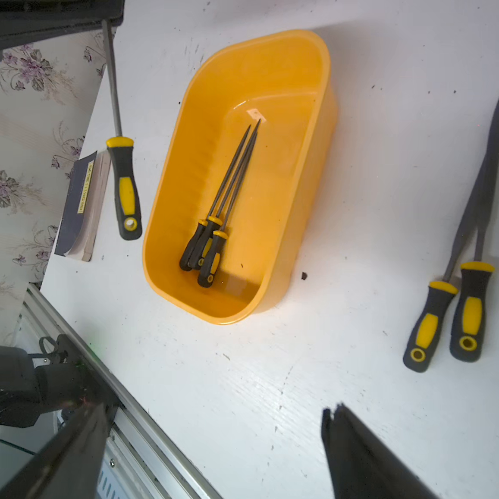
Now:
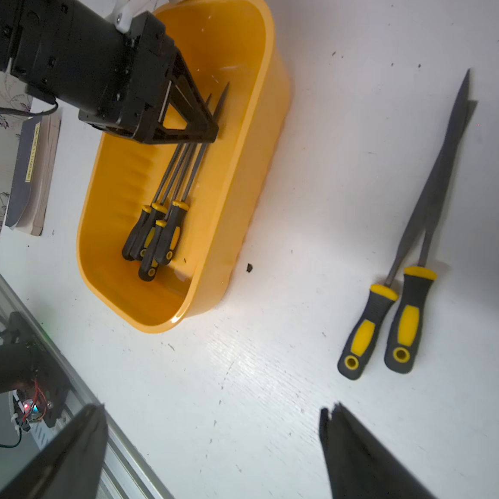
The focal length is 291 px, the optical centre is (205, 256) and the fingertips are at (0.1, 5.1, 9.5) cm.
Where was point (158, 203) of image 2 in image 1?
[214, 216]
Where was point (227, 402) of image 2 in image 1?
[287, 407]
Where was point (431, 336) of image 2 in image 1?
[495, 324]
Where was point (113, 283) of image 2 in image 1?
[175, 288]
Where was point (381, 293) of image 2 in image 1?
[440, 287]
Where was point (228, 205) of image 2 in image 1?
[292, 213]
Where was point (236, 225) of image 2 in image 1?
[295, 234]
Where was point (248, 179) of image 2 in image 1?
[305, 192]
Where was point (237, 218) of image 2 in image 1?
[296, 227]
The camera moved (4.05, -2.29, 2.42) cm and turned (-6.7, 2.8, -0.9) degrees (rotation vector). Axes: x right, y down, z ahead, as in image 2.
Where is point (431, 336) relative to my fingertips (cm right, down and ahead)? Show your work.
In image 1: (495, 324)
Lens distortion: small
With the camera's turn undone = (495, 324) rotated by (6.7, -2.8, 0.9) degrees = (462, 291)
Parallax in y = 291 - 336 = -45 px
Pixels from centre = 291 - 256 = 35 px
Depth = (focal length * move down - pixels from centre * move ahead) / parallax = (291 * (-2.29) - 35 * 2.42) / (-45) = (-666.39 - 84.7) / (-45) = -751.09 / (-45) = 16.7 cm
Right of the camera: about 13.0 cm
Down from the camera: about 4.3 cm
Offset = (right, down, depth) - fingertips = (13.0, 4.3, 16.7) - (0.1, 5.1, 9.5) = (12.9, -0.8, 7.2) cm
Would closing now pinch that exact spot? no
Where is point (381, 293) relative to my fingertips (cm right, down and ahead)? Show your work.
In image 1: (440, 287)
Lens distortion: small
With the camera's turn undone = (440, 287) rotated by (6.7, -2.8, 0.9) degrees = (416, 256)
Parallax in y = 256 - 293 = -37 px
Pixels from centre = 256 - 256 = 0 px
Depth = (focal length * move down - pixels from centre * move ahead) / parallax = (291 * (-2.29) - 0 * 2.42) / (-37) = (-666.39 - 0) / (-37) = -666.39 / (-37) = 18.0 cm
Right of the camera: about 10.8 cm
Down from the camera: about 2.1 cm
Offset = (right, down, depth) - fingertips = (10.8, 2.1, 18.0) - (0.1, 5.1, 9.5) = (10.7, -3.0, 8.5) cm
Would closing now pinch that exact spot? no
